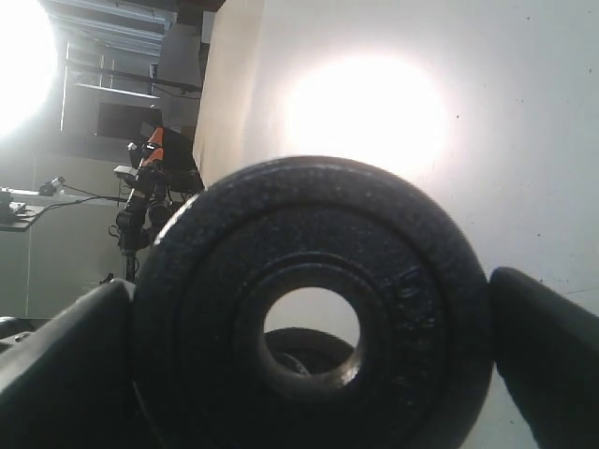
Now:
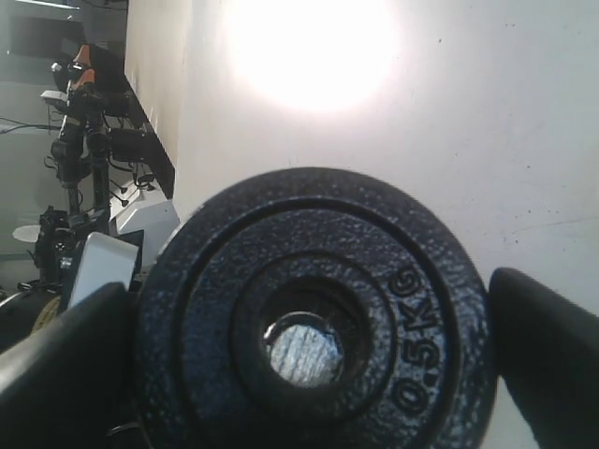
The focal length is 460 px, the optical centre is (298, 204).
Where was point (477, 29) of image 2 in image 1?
[491, 106]
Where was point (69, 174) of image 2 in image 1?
[130, 242]
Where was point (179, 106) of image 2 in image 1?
hidden
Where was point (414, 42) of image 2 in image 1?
[436, 119]
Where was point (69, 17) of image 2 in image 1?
[152, 105]
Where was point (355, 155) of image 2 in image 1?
hidden
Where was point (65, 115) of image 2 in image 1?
[132, 188]
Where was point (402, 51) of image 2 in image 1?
[426, 128]
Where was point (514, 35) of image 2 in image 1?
[523, 110]
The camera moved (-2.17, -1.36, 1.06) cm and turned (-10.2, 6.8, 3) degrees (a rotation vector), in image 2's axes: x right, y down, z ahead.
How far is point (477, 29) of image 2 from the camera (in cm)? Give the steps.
In image 1: (491, 106)
Lens distortion: small
Without the rotation = (491, 106) rotated by (10.2, -6.8, -3) degrees = (431, 13)
Shift in x = 431 - 477 = -46 px
Pixels from centre = 431 - 298 = 133 px
Depth = (focal length * move right - pixels from centre * move ahead) / shift = (460 * (-2.17) - 133 * 1.06) / (-46) = (-998.2 - 140.98) / (-46) = -1139.18 / (-46) = 24.8 cm
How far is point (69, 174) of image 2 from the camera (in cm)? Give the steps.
In image 1: (130, 242)
Lens distortion: small
Without the rotation = (130, 242) rotated by (10.2, -6.8, -3) degrees = (65, 170)
Shift in x = 65 - 69 = -4 px, too small to triangulate
Depth: about 144.1 cm
